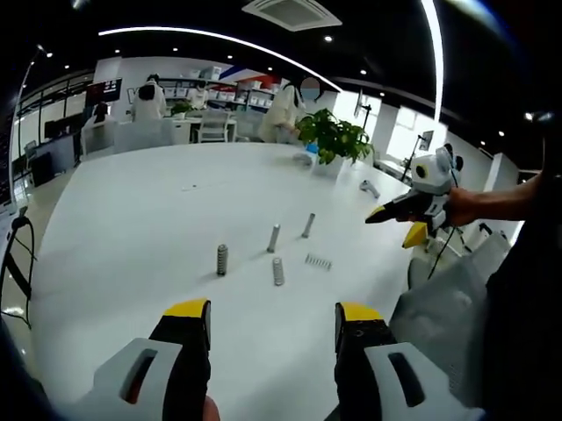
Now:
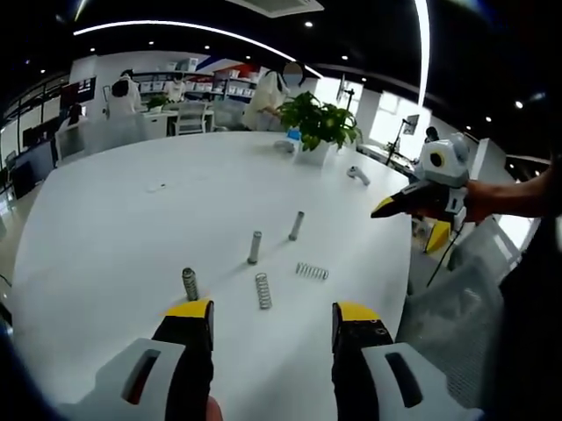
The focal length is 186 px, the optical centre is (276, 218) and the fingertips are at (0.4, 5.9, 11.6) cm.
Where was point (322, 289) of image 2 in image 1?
[327, 277]
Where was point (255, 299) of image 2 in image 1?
[271, 277]
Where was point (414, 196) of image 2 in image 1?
[404, 204]
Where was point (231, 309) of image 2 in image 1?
[249, 286]
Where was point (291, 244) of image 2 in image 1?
[303, 240]
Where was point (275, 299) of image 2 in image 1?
[287, 278]
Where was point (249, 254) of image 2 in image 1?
[269, 244]
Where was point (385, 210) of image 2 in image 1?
[378, 216]
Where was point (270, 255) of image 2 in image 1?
[285, 247]
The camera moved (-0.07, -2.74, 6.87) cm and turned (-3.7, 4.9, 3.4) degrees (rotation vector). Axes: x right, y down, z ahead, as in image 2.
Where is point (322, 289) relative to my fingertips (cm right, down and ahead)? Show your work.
In image 1: (327, 277)
Lens distortion: too large to triangulate
Depth by eye ≈ 26.2 cm
Right of the camera ≈ 7.1 cm
Down from the camera ≈ 10.9 cm
Offset = (right, down, depth) - fingertips = (7.1, 10.9, 26.2) - (0.4, 5.9, 11.6) = (6.7, 5.0, 14.6) cm
If I closed now, would that point be between the fingertips? no
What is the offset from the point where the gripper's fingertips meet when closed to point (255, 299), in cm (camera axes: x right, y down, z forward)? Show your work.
In image 1: (271, 277)
Lens distortion: too large to triangulate
Depth by eye ≈ 22.8 cm
Right of the camera ≈ -2.7 cm
Down from the camera ≈ 10.7 cm
Offset = (right, down, depth) - fingertips = (-2.7, 10.7, 22.8) - (0.4, 5.9, 11.6) = (-3.1, 4.8, 11.2) cm
If I closed now, would that point be between the fingertips? no
